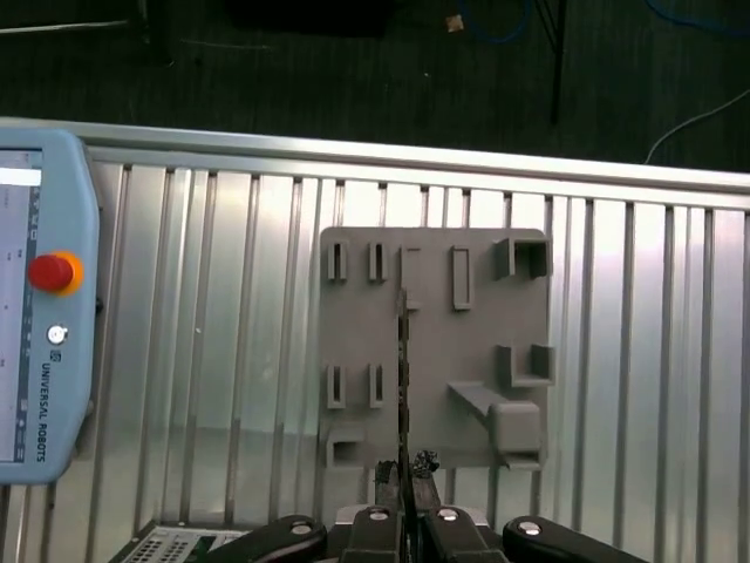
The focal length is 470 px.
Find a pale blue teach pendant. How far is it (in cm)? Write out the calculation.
Position in the image: (41, 387)
Endpoints: (49, 130), (49, 482)
Span in the image = 482 - 130 = 352 px
Physical span: about 29.1 cm
Distance from the camera = focal length * physical span / span in the image = 470 * 29.1 / 352 = 38.9 cm
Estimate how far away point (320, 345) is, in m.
0.42
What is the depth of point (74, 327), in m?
0.38
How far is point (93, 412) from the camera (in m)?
0.41
